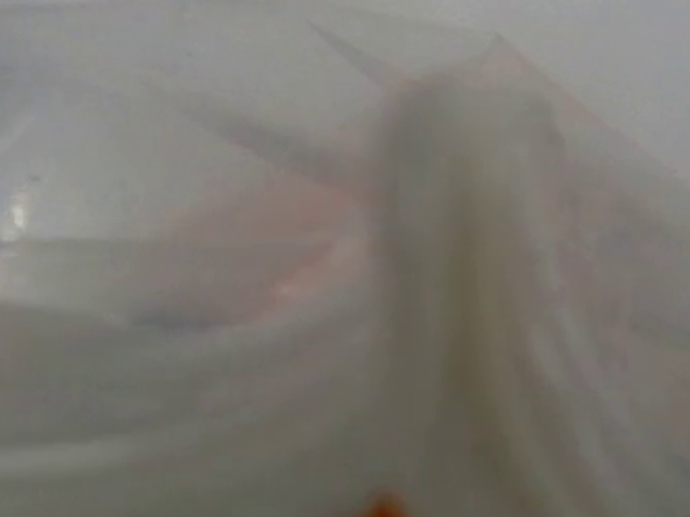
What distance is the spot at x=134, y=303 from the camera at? 8.7 inches
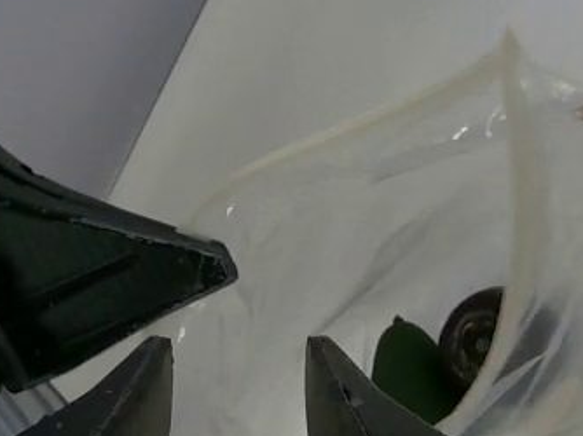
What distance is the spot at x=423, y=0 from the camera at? 20.8 inches
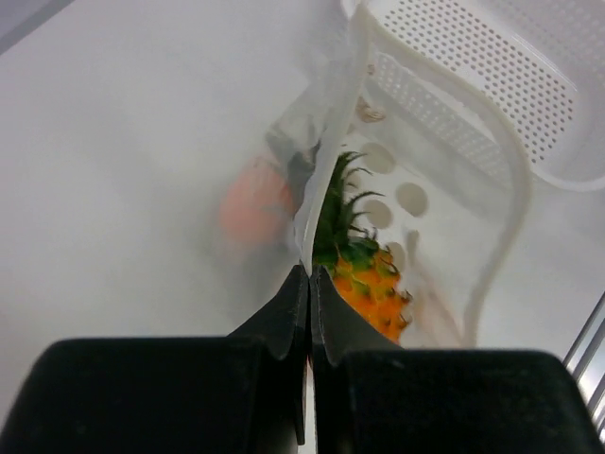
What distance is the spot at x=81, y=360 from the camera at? 1.3 inches
